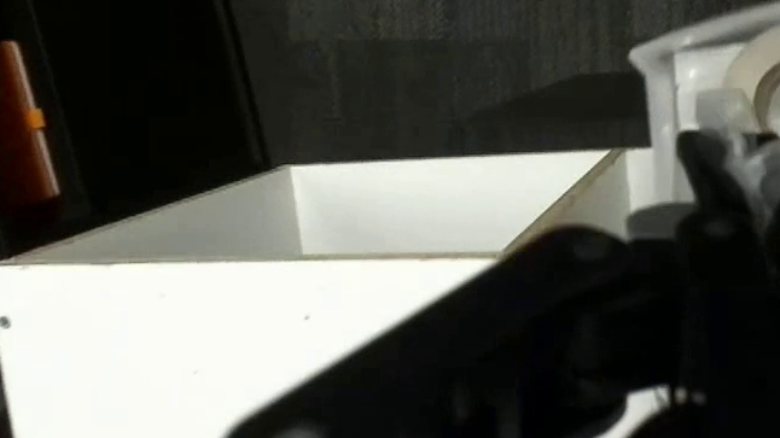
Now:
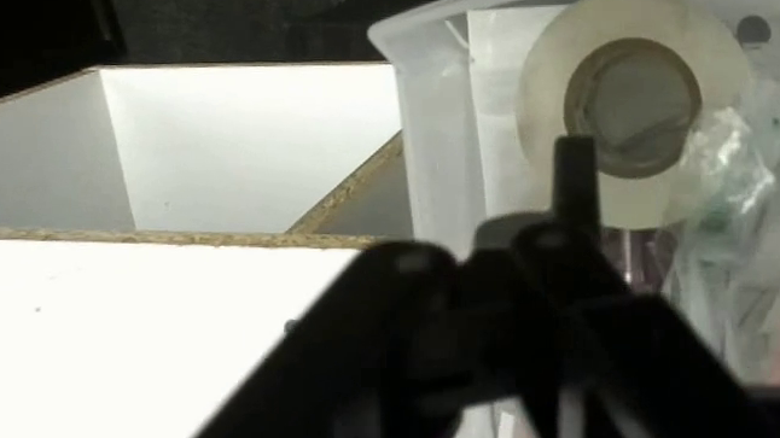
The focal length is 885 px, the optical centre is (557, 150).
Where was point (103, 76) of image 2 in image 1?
[292, 172]
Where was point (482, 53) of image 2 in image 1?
[686, 78]
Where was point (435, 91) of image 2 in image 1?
[659, 106]
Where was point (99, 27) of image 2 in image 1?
[251, 151]
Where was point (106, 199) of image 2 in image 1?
hidden
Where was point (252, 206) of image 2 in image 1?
hidden
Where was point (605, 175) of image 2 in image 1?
out of view
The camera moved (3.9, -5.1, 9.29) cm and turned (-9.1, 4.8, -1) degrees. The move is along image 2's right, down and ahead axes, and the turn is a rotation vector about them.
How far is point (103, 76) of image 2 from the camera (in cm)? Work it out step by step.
Match in image 1: (292, 172)
Lens distortion: small
Without the rotation = (292, 172) rotated by (9.1, -4.8, 1) degrees = (207, 24)
Shift in x = 207 - 103 = 104 px
Pixels from centre = 207 - 557 = -350 px
Depth = (focal length * move right - pixels from centre * move ahead) / shift = (885 * 3.9 - (-350) * 9.29) / 104 = (3451.5 - (-3251.5)) / 104 = 6703 / 104 = 64.5 cm
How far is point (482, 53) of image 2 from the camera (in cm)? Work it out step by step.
Match in image 1: (686, 78)
Lens distortion: small
Without the rotation = (686, 78) rotated by (9.1, -4.8, 1) degrees = (616, -64)
Shift in x = 616 - 482 = 134 px
Pixels from centre = 616 - 557 = 59 px
Depth = (focal length * move right - pixels from centre * move ahead) / shift = (885 * 3.9 - 59 * 9.29) / 134 = (3451.5 - 548.11) / 134 = 2903.39 / 134 = 21.7 cm
